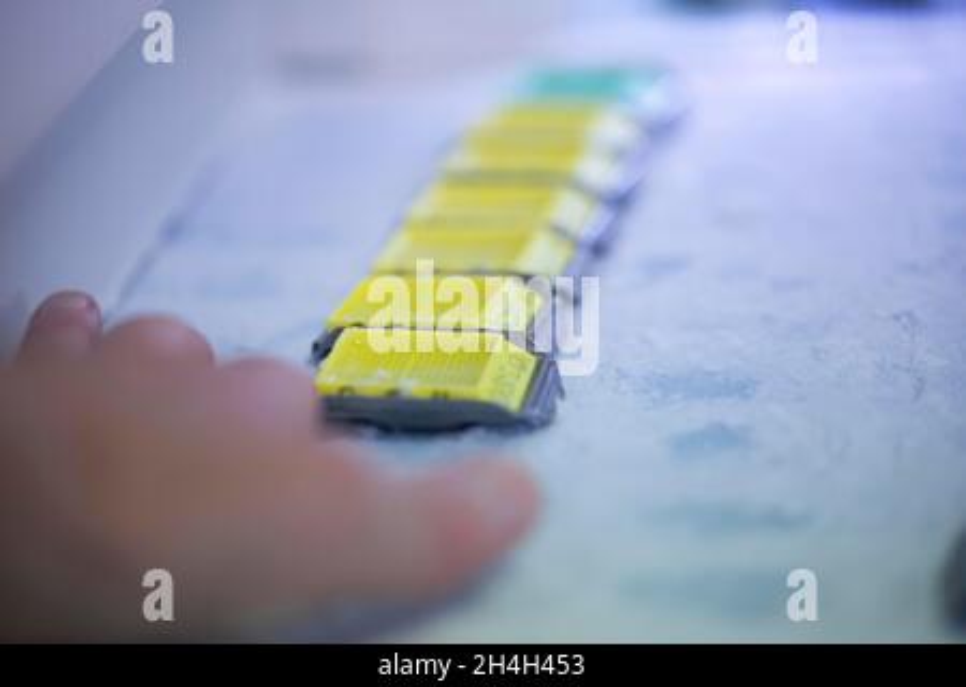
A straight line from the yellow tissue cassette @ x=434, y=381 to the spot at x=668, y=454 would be 0.041 m long.
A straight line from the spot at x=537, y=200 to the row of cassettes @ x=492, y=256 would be 0.033 m long.
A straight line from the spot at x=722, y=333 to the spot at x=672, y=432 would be 0.039 m long.
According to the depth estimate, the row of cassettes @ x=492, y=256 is 0.403 m from the camera.
